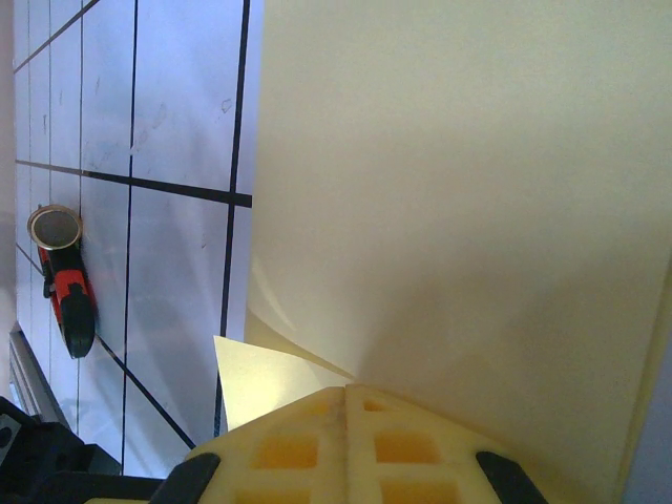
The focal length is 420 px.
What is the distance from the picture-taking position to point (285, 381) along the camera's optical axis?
11.2cm

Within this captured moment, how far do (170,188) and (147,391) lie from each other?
0.100 m

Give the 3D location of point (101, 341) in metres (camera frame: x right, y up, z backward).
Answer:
(-0.144, -0.053, -0.253)

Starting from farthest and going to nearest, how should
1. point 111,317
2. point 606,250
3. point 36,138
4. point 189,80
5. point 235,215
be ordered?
point 36,138 > point 111,317 > point 189,80 > point 235,215 > point 606,250

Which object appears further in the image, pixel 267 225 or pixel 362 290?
pixel 267 225

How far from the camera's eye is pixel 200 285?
156 mm

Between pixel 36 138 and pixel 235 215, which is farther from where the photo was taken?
pixel 36 138

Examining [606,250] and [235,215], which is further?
[235,215]

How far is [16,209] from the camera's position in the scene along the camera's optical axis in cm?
50.5

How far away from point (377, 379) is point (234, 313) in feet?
0.206

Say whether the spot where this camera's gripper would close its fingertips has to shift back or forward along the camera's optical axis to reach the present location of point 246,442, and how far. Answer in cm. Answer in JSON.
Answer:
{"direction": "back", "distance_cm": 2.6}

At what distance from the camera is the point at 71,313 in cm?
24.7

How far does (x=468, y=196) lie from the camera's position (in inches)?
2.98

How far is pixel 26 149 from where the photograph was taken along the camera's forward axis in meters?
0.431

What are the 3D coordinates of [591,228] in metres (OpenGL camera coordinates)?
(0.039, 0.004, -0.062)

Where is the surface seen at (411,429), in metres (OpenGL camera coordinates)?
(0.013, -0.029, -0.070)

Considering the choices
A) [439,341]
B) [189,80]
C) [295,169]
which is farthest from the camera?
[189,80]

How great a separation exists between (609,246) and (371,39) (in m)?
0.065

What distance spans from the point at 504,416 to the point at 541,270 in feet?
0.088

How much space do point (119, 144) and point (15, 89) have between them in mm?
383

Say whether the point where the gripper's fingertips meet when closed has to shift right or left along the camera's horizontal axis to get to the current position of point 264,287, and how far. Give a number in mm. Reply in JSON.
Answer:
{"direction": "left", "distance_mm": 23}

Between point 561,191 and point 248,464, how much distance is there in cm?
6.4

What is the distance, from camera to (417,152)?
0.083 metres

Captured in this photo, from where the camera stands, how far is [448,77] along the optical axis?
7.8 cm

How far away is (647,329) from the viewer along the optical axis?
5.8 centimetres

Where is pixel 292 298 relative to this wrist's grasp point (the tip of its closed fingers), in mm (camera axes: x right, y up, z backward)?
(-14, 23, -20)

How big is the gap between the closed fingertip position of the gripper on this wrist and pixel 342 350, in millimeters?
14
